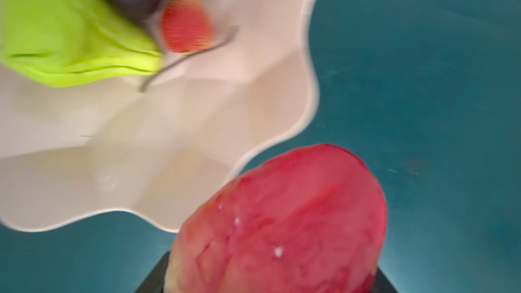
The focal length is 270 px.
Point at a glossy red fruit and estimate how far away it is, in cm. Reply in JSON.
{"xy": [275, 254], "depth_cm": 6.7}
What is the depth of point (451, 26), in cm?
24.1
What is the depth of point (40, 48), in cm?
14.6
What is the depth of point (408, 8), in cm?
23.5
